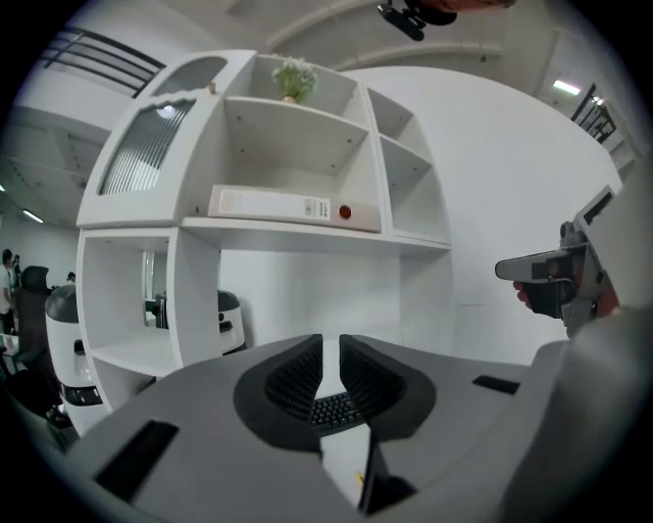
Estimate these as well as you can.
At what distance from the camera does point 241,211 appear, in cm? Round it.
23 cm.
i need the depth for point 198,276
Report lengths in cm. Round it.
26 cm.
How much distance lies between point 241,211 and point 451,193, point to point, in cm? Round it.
86 cm.
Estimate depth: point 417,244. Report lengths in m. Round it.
0.37 m.
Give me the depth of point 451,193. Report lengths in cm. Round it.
60 cm.
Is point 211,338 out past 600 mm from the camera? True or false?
False.
